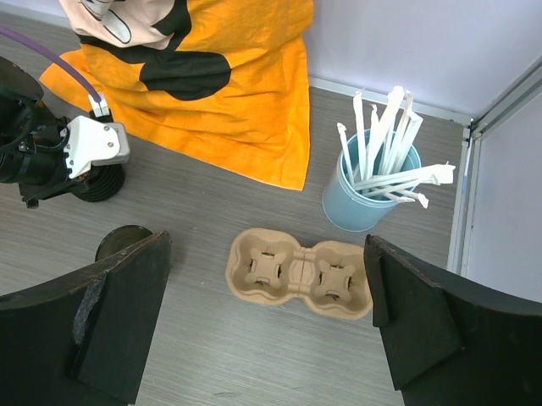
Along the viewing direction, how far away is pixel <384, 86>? 64.3 cm
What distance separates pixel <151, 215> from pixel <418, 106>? 54.3 cm
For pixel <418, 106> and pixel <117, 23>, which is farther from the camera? pixel <418, 106>
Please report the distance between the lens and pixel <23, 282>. 52.6 cm
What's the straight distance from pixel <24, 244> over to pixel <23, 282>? 6.3 cm
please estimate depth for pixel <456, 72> 56.3 cm
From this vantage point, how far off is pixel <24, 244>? 54.6 cm
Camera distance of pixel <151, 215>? 56.4 cm
